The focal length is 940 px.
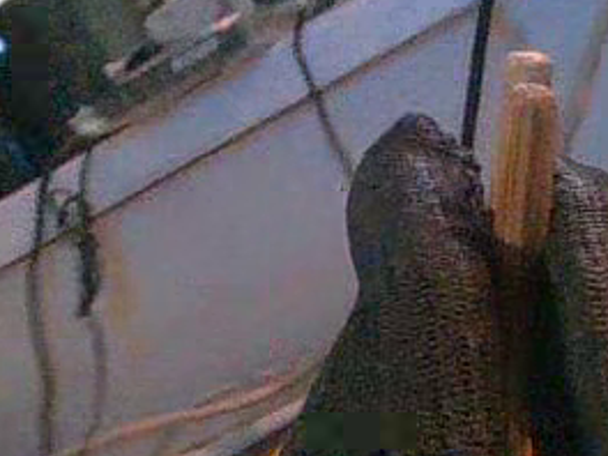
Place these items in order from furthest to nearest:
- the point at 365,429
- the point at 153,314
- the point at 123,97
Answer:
the point at 153,314 → the point at 123,97 → the point at 365,429

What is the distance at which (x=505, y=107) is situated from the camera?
7.9cm

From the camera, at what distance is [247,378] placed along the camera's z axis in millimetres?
588

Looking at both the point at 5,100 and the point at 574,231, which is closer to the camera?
the point at 574,231

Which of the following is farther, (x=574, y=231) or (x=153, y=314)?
(x=153, y=314)

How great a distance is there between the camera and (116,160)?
22.07 inches

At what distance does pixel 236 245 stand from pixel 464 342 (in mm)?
502

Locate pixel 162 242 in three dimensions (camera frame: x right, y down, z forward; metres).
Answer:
(-0.083, 0.009, 0.578)

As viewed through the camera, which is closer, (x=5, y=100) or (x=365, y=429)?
(x=365, y=429)

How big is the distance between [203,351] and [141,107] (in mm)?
162

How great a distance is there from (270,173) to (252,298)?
0.078 meters

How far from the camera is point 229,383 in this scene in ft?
1.943

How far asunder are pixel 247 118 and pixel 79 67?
0.140m

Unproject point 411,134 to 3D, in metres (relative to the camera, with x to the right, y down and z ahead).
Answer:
(0.011, -0.010, 0.096)

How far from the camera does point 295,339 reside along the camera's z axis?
0.572 meters

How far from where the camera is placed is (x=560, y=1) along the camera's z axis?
488 mm

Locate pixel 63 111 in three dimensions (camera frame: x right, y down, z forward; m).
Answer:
(-0.151, -0.074, 0.609)

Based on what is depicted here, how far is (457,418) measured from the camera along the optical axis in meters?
0.062

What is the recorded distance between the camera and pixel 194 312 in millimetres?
585

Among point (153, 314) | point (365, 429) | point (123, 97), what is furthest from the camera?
point (153, 314)

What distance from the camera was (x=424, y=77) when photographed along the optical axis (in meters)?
0.510

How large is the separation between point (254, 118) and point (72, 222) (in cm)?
12.5

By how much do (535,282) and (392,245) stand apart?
1.3 cm
